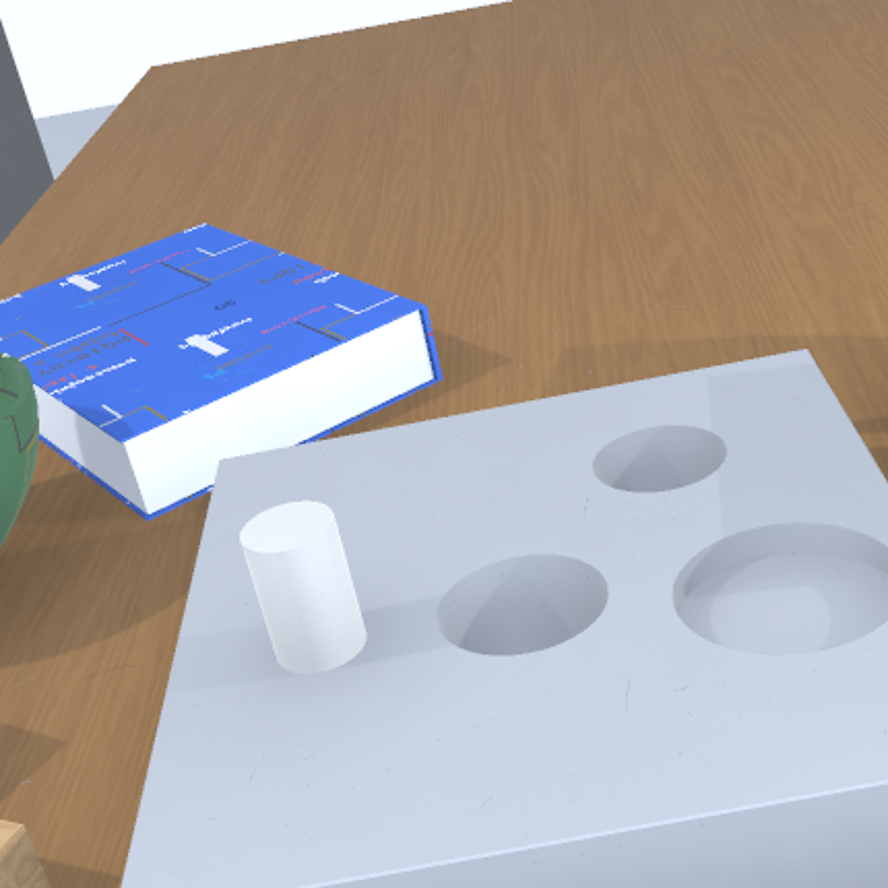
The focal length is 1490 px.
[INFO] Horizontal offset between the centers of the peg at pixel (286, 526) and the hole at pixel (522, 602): 4.8 cm
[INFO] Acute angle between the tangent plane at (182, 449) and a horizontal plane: 90 degrees
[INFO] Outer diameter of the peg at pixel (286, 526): 2.1 cm
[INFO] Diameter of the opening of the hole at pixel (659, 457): 3.6 cm
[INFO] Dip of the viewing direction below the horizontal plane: 27 degrees
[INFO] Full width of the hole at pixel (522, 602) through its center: 4.1 cm
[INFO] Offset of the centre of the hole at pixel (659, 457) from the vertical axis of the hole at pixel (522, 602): 7.0 cm
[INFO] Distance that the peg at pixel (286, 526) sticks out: 3.3 cm
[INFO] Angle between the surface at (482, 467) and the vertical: 90 degrees
